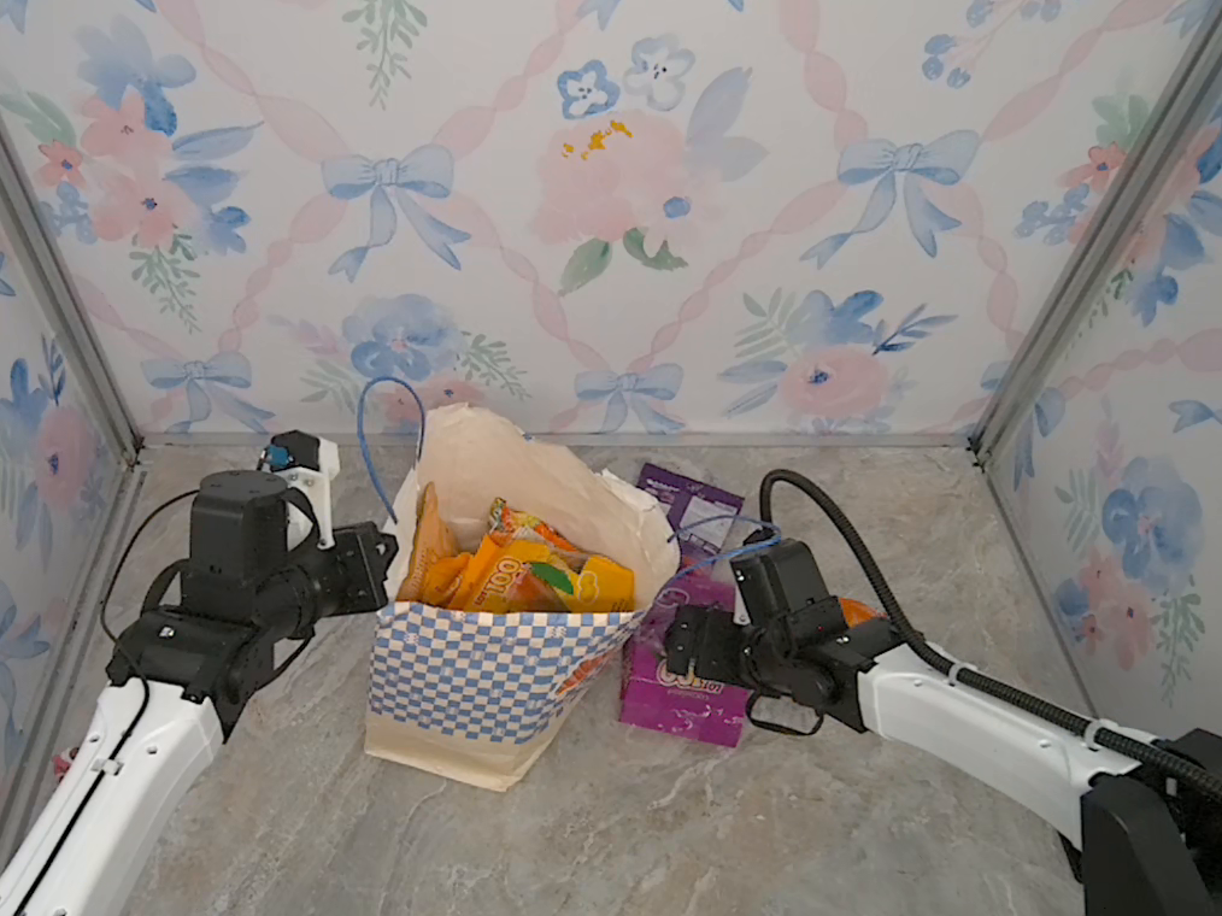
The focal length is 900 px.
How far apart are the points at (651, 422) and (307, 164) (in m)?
0.559
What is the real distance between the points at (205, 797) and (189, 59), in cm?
73.7
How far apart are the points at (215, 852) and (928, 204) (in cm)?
102.4
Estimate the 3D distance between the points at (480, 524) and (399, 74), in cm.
47.3
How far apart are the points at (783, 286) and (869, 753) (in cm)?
55.5
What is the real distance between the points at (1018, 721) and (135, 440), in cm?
111.1
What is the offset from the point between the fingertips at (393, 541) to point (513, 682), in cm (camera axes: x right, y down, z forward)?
10.6, 12.4, 0.2
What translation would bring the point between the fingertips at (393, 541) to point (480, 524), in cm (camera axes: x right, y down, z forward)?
7.0, -1.7, 23.1
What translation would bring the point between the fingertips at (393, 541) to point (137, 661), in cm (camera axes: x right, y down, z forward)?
-12.1, 6.9, -25.3
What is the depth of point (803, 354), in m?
1.170
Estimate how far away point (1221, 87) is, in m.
0.864
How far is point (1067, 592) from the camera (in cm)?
110.4
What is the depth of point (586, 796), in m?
0.919
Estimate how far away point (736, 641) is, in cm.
81.3
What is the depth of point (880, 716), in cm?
62.8
